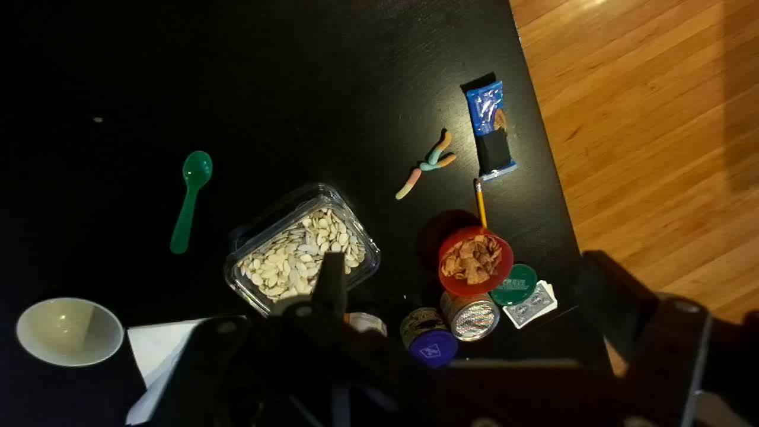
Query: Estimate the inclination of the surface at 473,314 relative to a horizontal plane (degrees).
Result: 3°
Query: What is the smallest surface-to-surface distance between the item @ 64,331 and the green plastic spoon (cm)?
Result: 10.4 cm
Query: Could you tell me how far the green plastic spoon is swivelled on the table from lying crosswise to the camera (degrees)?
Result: 64°
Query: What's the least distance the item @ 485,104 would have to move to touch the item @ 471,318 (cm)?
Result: 18.9 cm
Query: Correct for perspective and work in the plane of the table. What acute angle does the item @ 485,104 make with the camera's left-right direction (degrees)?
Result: 74°
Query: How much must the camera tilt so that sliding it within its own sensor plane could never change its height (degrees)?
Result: 31°
